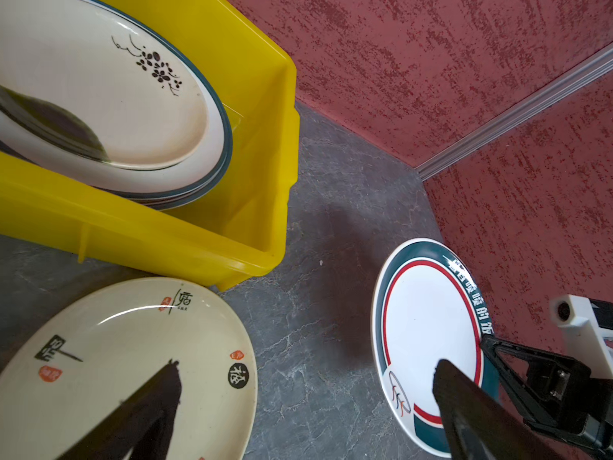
Compute the depth of the surface at [411, 294] in camera coordinates. Measure in inches. Tell me briefly.
The depth is 10.5 in.

Ranking the surface at [336, 406] and the surface at [338, 92] by distance from the camera, which comes out farther? Tell me briefly.
The more distant is the surface at [338, 92].

Could you figure out which of the surface at [430, 409] and the surface at [118, 364] is farther away? Tell me briefly.
The surface at [430, 409], I'd say.

The surface at [533, 189] is how far from the camera? Measure in inches. Tell me briefly.
Looks like 23.5 in.

Work out how far the surface at [530, 161] is from the camera's viewpoint. Measure in inches. Tell me briefly.
Roughly 24.0 in from the viewpoint.

